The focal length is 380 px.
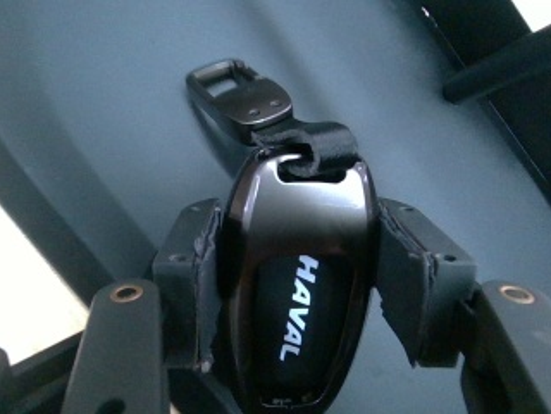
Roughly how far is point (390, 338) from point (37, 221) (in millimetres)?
132

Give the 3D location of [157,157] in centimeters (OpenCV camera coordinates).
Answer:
(-4.1, -1.7, 12.9)

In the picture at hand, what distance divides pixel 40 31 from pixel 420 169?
14.4cm

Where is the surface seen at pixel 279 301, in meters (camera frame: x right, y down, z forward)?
(0.001, 0.021, 0.084)

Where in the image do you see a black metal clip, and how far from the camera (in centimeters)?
[240,90], 10.4 centimeters

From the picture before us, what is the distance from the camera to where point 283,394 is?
88 mm

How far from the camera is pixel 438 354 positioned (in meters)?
0.072

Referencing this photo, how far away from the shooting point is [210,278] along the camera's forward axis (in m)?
0.079

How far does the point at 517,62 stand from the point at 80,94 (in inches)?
5.55

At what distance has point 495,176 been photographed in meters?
0.151

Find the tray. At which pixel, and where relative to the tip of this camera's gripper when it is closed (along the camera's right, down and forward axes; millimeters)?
(73, 104), offset (-74, -41, 11)

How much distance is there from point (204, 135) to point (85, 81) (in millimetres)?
44

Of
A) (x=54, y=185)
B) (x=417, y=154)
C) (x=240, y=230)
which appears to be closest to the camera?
(x=240, y=230)

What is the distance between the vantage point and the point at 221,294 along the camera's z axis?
0.087m

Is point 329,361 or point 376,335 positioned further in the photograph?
point 376,335

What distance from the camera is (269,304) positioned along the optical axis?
84 millimetres

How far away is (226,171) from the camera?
0.435 feet

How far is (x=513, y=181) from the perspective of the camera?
0.152m

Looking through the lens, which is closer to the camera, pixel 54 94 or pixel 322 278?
pixel 322 278

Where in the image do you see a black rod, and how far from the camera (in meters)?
(536, 49), 0.110 meters
